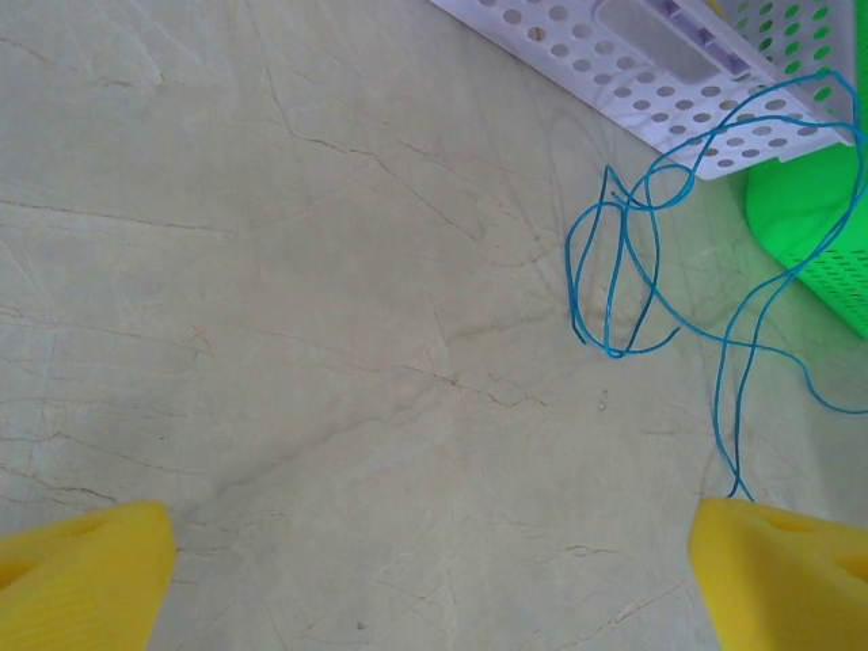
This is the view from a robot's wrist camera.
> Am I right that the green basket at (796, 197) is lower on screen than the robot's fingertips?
no
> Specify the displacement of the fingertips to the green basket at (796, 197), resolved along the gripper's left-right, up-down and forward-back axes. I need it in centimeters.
22.4 right, then 0.3 up, then 25.2 forward
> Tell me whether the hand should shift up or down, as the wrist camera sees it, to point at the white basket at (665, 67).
up
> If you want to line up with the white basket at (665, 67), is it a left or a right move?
right
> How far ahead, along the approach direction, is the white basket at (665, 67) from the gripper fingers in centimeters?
21.6
